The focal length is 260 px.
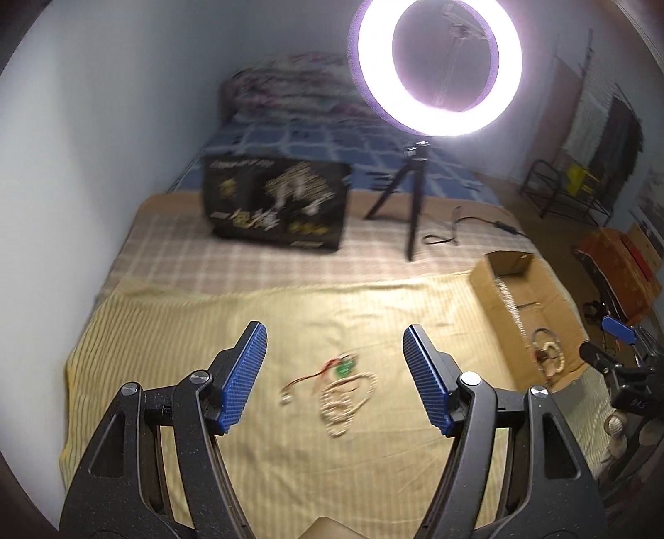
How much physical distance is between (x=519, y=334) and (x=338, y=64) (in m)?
1.06

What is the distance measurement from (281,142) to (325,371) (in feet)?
2.51

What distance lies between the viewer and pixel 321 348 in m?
0.31

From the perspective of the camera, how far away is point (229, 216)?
0.39 metres

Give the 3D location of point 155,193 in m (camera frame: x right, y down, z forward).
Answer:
(-0.428, -0.164, 0.497)

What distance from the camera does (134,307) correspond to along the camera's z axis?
293 millimetres

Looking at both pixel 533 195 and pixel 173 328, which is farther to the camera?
pixel 533 195

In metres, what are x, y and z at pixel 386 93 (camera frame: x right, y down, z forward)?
(0.070, -0.218, 0.275)

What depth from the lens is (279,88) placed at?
849 mm

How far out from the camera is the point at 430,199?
1.994ft

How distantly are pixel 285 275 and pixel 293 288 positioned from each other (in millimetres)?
28

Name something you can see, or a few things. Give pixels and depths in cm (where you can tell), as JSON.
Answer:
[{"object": "green pendant", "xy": [345, 367], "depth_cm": 29.3}, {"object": "yellow striped cloth", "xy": [208, 332], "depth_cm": 29.6}, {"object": "cream beaded strand", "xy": [347, 398]}]

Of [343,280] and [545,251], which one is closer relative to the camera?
[343,280]

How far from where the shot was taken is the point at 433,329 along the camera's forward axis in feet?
1.13

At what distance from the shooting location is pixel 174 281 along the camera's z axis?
0.34 m

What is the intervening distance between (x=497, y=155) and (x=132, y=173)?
232.1 centimetres

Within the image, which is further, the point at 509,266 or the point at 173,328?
the point at 509,266

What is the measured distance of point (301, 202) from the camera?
1.243 ft
